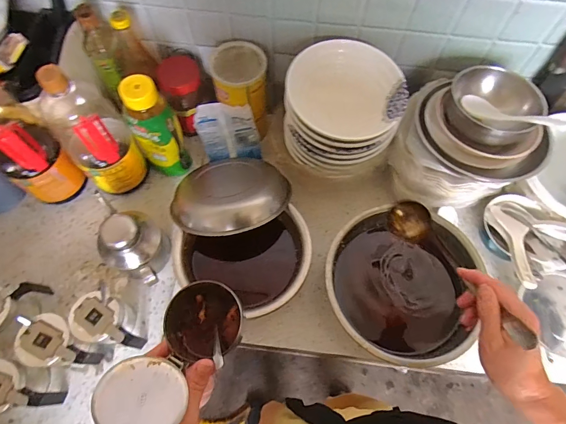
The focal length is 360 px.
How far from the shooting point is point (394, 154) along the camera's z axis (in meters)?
0.67

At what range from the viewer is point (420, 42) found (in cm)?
63.8

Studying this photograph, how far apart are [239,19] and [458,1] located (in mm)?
361

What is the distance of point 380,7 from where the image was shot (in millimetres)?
587

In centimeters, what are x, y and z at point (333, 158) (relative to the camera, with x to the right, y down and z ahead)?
(8.8, -9.3, 63.1)

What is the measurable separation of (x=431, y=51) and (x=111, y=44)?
577 mm

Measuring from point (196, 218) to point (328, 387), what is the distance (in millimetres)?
959

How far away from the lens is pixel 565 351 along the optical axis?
0.59 metres

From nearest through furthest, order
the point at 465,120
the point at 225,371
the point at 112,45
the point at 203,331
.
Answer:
1. the point at 203,331
2. the point at 465,120
3. the point at 112,45
4. the point at 225,371

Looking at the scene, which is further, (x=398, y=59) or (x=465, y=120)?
(x=398, y=59)

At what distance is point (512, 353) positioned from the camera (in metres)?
0.39

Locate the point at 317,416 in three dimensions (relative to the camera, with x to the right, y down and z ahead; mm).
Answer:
(44, 261, 460)

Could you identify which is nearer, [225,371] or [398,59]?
[398,59]

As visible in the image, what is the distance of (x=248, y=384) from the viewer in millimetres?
1283

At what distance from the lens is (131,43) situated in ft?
2.21

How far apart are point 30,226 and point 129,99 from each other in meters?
0.35

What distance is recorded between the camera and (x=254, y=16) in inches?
24.85

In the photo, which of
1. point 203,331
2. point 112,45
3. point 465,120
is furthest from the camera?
point 112,45

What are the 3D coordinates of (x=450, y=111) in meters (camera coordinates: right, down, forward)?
(0.280, -0.168, 0.604)

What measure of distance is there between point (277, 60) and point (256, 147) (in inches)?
6.79

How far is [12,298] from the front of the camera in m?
0.57

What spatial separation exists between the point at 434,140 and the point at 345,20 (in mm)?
255

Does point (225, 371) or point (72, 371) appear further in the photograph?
point (225, 371)
